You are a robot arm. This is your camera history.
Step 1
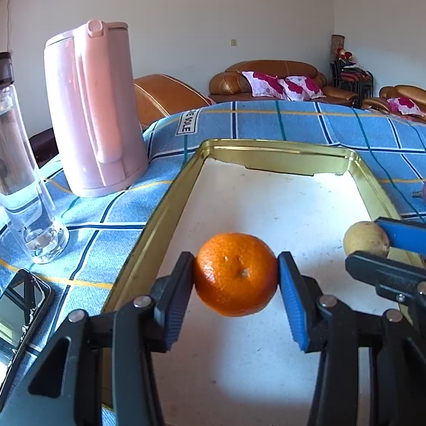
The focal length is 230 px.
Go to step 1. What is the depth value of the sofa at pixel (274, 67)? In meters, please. 2.591 meters
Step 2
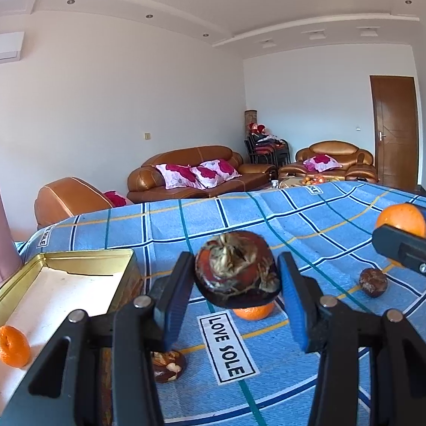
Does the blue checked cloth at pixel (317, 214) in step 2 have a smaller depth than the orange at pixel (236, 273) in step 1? no
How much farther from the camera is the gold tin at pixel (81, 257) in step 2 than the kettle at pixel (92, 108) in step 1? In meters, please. 0.111 meters
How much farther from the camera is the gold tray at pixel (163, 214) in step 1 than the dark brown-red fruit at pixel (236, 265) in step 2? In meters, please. 0.079 meters
